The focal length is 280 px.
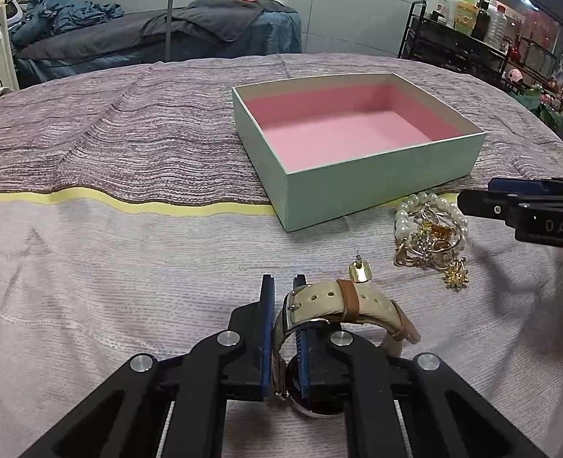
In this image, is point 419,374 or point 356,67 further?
point 356,67

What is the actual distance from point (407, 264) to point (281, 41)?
3.258 feet

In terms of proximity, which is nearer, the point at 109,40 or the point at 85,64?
the point at 109,40

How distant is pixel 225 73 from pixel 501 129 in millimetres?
442

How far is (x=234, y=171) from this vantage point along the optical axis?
229 mm

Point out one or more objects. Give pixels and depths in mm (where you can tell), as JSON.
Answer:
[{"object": "massage bed", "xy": [190, 32], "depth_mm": 689}, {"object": "small gold pendant", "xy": [360, 272], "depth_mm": 165}, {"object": "pearl bracelet", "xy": [407, 217]}, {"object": "wristwatch", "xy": [347, 309], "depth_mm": 85}]

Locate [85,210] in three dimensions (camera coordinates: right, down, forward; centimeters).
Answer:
(-14.6, -1.1, 17.5)

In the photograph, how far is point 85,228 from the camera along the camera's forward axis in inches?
6.53

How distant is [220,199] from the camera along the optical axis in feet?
0.670

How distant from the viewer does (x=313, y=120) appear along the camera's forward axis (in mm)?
287

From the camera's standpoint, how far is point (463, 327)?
0.134 metres

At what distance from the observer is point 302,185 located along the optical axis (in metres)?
0.162

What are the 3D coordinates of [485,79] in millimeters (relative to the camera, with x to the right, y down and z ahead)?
(722, -509, 700)

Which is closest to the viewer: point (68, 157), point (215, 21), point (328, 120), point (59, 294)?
point (59, 294)

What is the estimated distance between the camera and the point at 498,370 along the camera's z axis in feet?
0.359

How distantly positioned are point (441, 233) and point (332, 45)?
1.414 metres

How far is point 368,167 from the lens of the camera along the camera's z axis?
0.563ft

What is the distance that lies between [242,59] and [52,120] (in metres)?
0.347
